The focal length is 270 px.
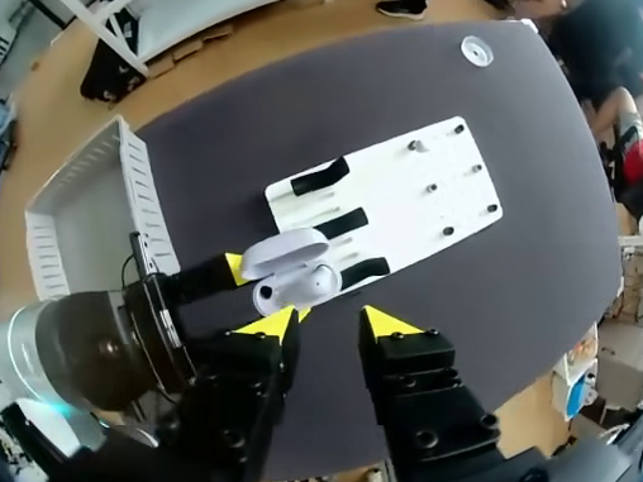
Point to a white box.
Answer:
(75, 210)

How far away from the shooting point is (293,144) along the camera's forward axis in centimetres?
33.1

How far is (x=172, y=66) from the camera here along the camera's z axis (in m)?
1.045

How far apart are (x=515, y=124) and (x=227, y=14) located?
1378 mm

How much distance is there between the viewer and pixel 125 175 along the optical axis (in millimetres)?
253

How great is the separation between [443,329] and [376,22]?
1463 millimetres

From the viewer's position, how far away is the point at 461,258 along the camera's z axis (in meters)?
0.329

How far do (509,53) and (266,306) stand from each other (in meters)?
0.574

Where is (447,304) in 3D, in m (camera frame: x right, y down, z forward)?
(0.169, 0.090, 0.331)

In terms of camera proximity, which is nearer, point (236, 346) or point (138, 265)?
point (236, 346)

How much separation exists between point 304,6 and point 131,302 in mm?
1588

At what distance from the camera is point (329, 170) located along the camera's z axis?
0.980ft

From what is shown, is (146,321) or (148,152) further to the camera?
(148,152)

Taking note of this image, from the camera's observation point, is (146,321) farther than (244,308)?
No

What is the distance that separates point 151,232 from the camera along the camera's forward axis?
0.293 meters

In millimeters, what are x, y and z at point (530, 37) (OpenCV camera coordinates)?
(459, -437, 315)

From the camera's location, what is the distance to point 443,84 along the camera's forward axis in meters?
0.325

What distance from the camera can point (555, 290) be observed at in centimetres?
32.6
